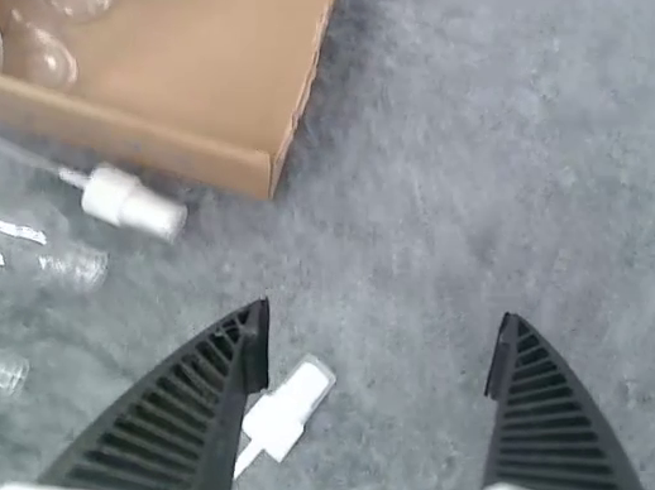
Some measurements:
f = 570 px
distance camera the cardboard box located at (x=139, y=135) -> About 0.224 m.
distance camera the table located at (x=519, y=116) -> Estimated at 0.282 m.
Give me the depth of pixel (x=358, y=345). -> That's 0.255 m.
Which is the more distant of pixel (x=24, y=293) and pixel (x=558, y=441)? -> The farther one is pixel (x=24, y=293).
Compared with pixel (x=521, y=71), is pixel (x=276, y=157) closer to the camera? -> Yes
Estimate, in the real 3D scene, the distance from the table located at (x=519, y=116) to the cardboard box located at (x=139, y=135). -> It's about 0.180 m.
